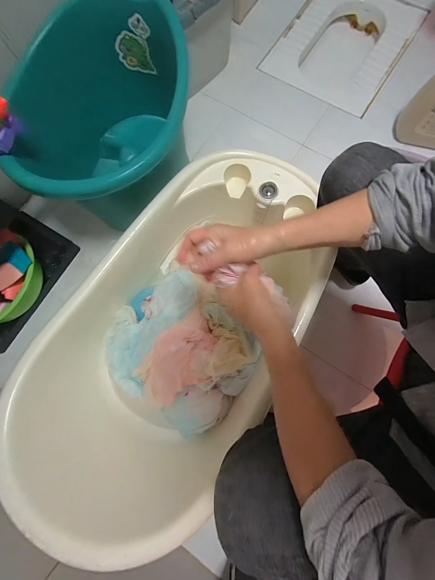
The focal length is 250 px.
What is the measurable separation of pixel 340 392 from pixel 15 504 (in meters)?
0.726

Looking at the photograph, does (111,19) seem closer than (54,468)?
No

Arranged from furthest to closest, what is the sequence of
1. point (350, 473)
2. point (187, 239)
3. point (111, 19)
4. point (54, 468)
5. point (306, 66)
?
point (306, 66), point (111, 19), point (54, 468), point (187, 239), point (350, 473)

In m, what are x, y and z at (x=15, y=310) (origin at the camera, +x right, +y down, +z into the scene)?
(-0.568, 0.056, 0.710)

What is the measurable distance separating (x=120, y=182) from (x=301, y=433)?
53.9cm

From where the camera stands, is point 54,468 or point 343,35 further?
point 343,35

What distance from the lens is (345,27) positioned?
988mm

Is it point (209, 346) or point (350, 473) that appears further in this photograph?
point (209, 346)

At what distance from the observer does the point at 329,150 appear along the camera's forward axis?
0.957 metres

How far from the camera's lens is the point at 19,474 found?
1.451 ft

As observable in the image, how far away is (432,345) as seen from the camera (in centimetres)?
31.1

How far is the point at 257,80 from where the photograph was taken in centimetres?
89.8

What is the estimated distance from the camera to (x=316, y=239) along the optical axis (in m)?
0.306

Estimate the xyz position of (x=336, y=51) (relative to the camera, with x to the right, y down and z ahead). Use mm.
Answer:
(503, -1006, 1000)

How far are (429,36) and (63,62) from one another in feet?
4.159

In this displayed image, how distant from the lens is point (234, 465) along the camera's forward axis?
292 millimetres

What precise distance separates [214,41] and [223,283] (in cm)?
91.8

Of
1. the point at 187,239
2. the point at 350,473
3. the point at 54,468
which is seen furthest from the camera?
the point at 54,468

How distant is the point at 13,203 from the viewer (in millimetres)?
771

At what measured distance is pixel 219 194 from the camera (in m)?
0.651

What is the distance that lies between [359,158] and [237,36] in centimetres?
99.5

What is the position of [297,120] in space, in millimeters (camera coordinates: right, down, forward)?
(306, -651, 921)

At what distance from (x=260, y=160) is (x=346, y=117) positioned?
0.533 m
